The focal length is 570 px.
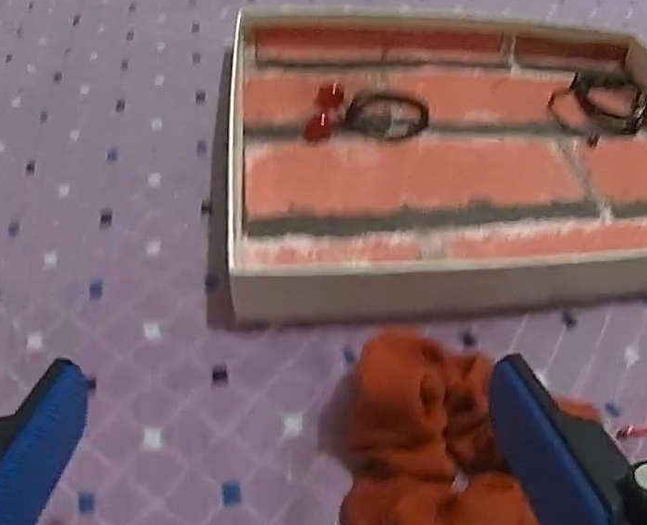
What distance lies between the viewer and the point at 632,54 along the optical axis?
1.327 ft

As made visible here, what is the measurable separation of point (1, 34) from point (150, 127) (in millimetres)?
231

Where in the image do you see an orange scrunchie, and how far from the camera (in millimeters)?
(422, 455), 172 millimeters

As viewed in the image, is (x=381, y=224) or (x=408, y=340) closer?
(x=408, y=340)

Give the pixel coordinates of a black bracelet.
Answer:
(606, 102)

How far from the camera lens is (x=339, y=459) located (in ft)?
0.655

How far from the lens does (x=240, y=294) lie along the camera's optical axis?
0.736ft

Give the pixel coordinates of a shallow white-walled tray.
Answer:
(505, 284)

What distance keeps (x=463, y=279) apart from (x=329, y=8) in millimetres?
317

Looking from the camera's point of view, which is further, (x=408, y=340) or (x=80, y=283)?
(x=80, y=283)

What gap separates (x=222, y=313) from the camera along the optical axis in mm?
242

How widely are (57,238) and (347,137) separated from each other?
17.3 centimetres

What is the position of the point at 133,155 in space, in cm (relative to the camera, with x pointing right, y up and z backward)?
(-10.9, 6.0, -30.9)

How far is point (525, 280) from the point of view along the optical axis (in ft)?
0.769

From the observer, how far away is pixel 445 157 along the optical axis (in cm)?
32.3

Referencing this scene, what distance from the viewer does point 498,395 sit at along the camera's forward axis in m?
0.113

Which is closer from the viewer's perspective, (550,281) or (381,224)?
(550,281)

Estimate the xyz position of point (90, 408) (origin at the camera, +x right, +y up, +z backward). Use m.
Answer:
(-0.089, -0.059, -0.204)

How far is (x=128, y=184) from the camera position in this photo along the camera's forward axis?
29.4cm

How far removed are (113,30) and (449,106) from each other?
273 millimetres
